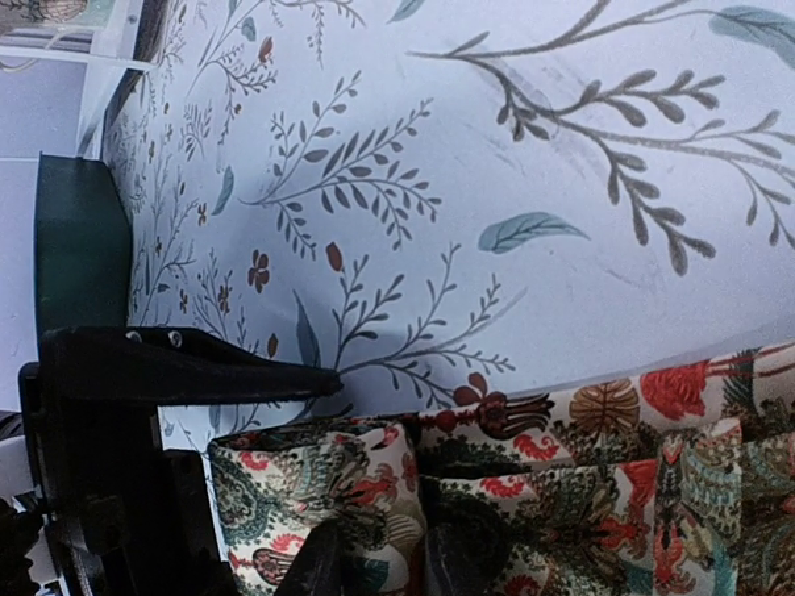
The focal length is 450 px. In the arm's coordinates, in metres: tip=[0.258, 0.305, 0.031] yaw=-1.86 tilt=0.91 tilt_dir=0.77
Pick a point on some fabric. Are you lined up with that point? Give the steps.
Fabric: at (624, 503)
Spot straight below the gripper: (382, 542)
Gap right in the image ≈ 0.049 m
Gap up in the image ≈ 0.022 m
Image right, in the arm's axes = (cos(yaw), sin(yaw)) = (cos(-1.86), sin(-1.86)) = (-0.285, -0.958)
Image up, in the arm's axes = (-sin(yaw), cos(yaw)) = (0.958, -0.285)
Move = gap right × image right + gap up × image up = 0.049 × (-0.285, -0.958) + 0.022 × (0.958, -0.285) = (0.007, -0.053) m
Goal = tip + move = (0.258, 0.305) + (0.007, -0.053) = (0.265, 0.252) m
Distance to move = √(0.007² + (-0.053)²) = 0.053 m
Lined up (within 0.02 m)? 0.053 ≥ 0.02, so no
